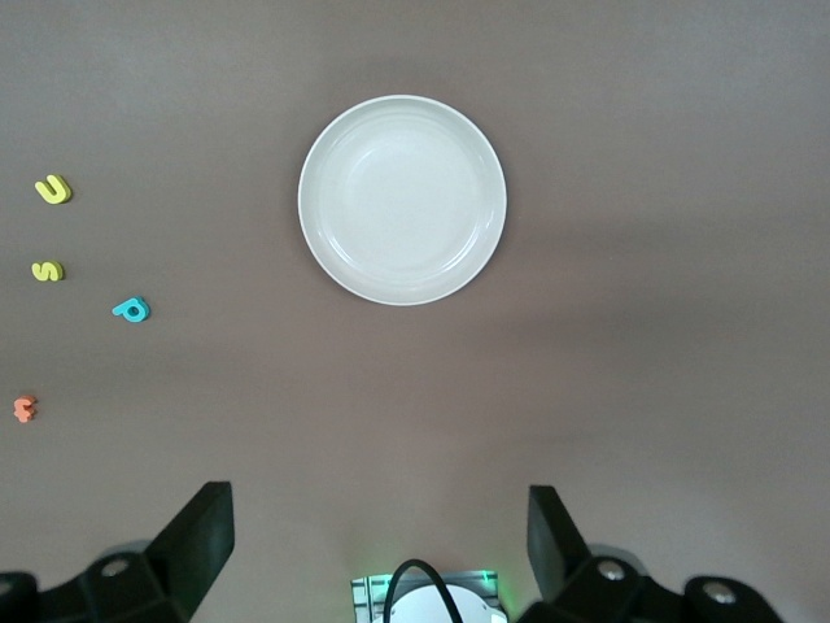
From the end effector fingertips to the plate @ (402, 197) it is 375 mm.
